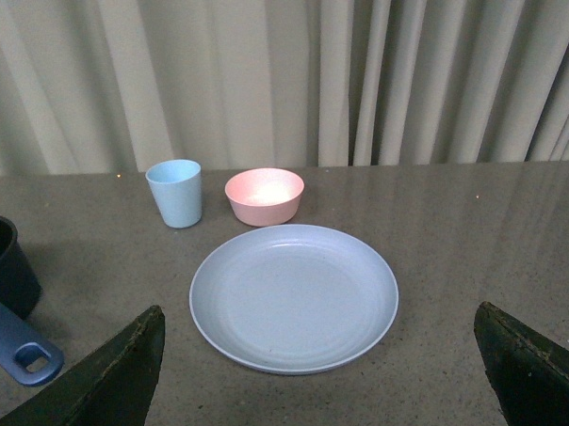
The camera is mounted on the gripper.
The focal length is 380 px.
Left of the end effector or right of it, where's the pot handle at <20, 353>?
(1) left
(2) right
1
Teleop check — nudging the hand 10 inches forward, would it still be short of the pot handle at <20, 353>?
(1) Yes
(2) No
2
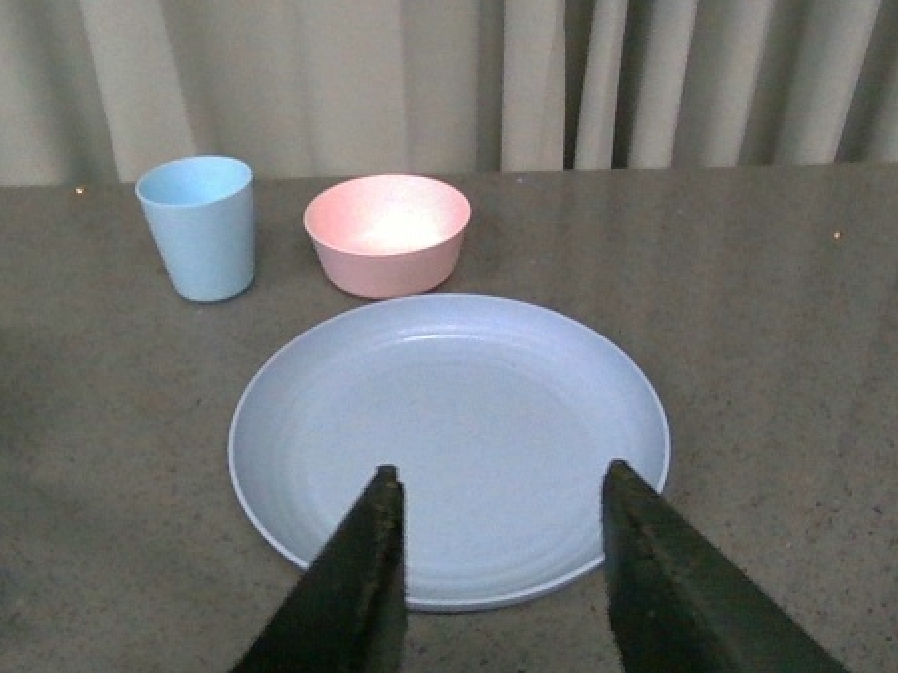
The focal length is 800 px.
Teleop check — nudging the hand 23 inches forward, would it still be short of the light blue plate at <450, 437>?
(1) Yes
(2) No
2
